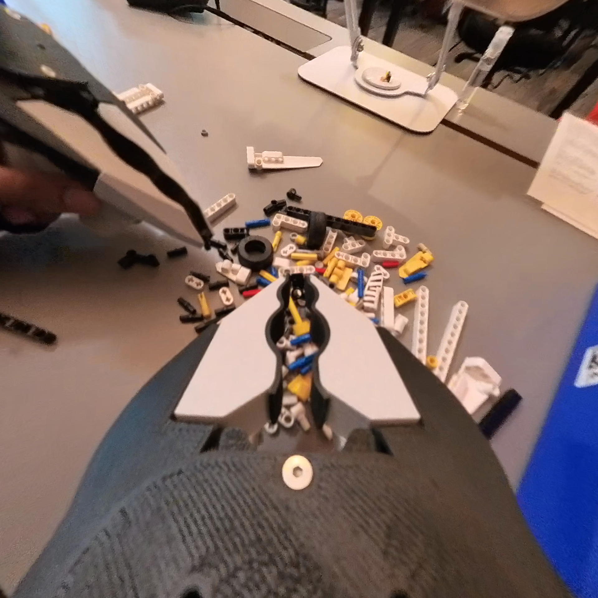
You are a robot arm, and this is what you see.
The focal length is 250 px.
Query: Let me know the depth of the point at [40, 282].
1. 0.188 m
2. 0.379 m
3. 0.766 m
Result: 1
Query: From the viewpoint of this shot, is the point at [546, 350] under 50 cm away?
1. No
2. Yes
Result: 2
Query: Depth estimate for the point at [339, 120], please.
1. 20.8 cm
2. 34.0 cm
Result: 2
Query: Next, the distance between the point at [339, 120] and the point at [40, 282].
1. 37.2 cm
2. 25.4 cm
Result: 1
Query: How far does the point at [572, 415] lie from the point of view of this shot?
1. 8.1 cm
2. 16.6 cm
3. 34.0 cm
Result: 2
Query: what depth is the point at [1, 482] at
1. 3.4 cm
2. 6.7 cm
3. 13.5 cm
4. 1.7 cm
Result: 3
